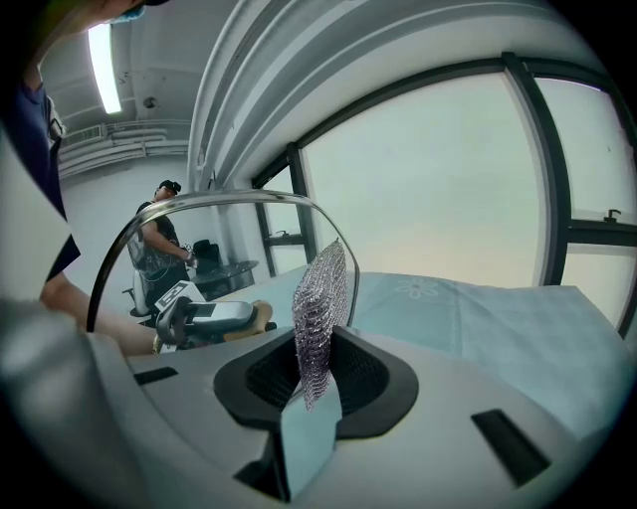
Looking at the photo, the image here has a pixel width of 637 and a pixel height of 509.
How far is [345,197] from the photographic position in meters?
1.078

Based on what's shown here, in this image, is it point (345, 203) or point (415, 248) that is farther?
point (345, 203)

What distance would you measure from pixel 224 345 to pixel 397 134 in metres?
1.118

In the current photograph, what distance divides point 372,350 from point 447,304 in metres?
0.451

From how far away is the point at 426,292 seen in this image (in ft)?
1.403

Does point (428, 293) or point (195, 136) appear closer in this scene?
point (428, 293)

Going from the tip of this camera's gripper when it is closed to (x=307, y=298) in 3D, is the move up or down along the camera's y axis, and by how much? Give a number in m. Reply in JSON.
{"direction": "up", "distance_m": 0.029}

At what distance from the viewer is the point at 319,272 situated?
97 millimetres

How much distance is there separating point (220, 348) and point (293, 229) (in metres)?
1.606

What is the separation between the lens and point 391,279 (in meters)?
0.584

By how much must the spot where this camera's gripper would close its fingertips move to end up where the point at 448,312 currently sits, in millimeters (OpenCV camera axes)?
(354, 105, 201)

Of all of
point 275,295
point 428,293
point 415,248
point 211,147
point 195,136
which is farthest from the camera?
point 211,147

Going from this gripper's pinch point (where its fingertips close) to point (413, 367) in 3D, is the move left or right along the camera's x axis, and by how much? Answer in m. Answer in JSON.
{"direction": "right", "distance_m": 0.051}

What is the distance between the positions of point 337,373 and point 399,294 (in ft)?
1.514

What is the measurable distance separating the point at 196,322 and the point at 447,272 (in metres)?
1.054

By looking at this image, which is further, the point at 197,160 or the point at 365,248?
the point at 197,160

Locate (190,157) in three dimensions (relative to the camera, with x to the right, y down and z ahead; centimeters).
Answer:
(-139.8, -106.1, 120.1)

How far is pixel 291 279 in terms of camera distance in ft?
2.796

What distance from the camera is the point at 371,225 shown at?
3.246ft

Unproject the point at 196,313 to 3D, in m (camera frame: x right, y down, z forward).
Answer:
(-0.149, 0.075, 0.149)

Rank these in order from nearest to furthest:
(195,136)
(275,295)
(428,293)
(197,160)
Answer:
1. (428,293)
2. (275,295)
3. (195,136)
4. (197,160)

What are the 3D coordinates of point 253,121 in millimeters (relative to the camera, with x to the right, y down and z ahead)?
(-570, -1180, 1033)

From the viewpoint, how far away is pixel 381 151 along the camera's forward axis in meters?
0.799

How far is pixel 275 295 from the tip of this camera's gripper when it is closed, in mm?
602

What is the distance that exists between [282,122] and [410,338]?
54.14 inches

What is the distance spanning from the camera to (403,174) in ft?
2.470

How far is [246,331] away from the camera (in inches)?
6.07
